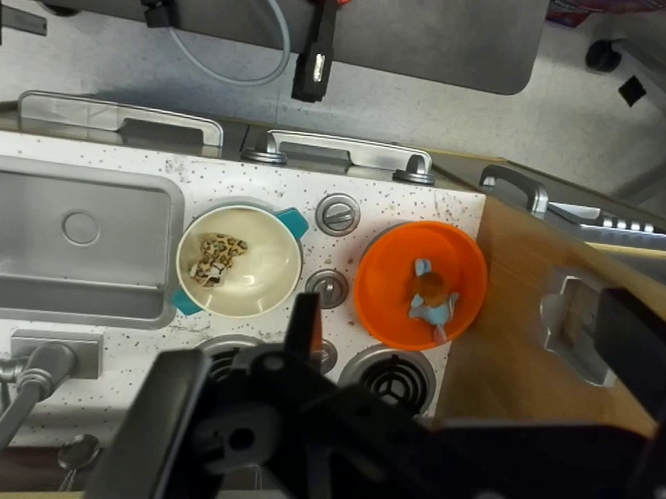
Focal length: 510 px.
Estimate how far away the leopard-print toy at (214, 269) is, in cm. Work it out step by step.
Actual size ~ 6.0 cm
Edge pixels: (208, 287), (227, 236)
Size in the image = sqrt((227 - 208)**2 + (287 - 236)**2) = 54 px
Distance = focal length * actual size / size in the image = 510 * 6.0 / 54 = 56.7 cm
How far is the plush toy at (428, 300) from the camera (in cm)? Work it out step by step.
Actual size ~ 5.1 cm
Edge pixels: (412, 299), (454, 303)
Size in the image = sqrt((454 - 412)**2 + (303 - 299)**2) = 42 px
Distance = focal length * actual size / size in the image = 510 * 5.1 / 42 = 61.9 cm
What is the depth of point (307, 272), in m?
0.620
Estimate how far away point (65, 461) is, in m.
0.542
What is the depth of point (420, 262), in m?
0.608
